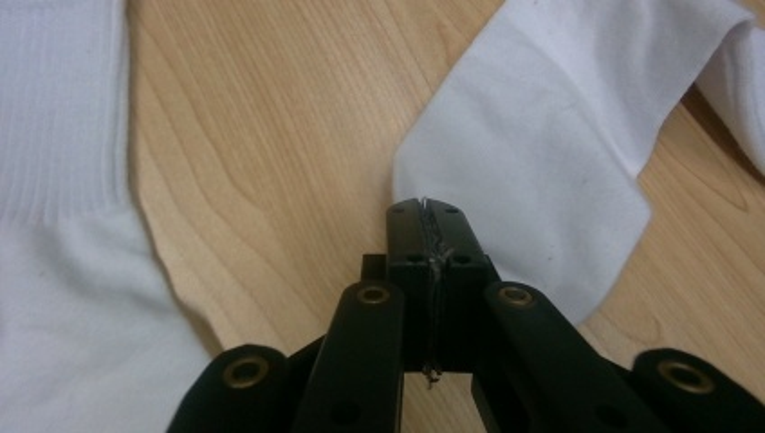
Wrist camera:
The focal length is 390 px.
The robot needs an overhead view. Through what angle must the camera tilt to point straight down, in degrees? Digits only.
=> 16
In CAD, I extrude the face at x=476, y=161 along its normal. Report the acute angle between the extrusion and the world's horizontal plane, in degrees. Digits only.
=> 79
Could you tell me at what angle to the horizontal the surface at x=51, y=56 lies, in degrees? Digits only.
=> 3
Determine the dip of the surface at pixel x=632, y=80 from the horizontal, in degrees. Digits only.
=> 45
